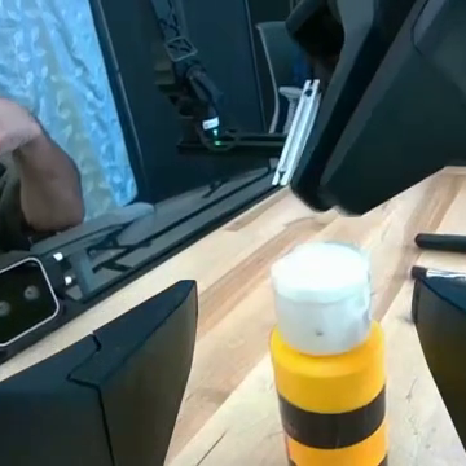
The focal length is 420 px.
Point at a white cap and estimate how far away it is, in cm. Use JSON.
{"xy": [320, 276], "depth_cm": 10.6}
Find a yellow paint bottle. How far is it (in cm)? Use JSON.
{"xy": [325, 338], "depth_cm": 10.6}
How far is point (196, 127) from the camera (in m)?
0.70
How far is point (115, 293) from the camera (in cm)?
31.2
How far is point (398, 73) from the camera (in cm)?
8.6
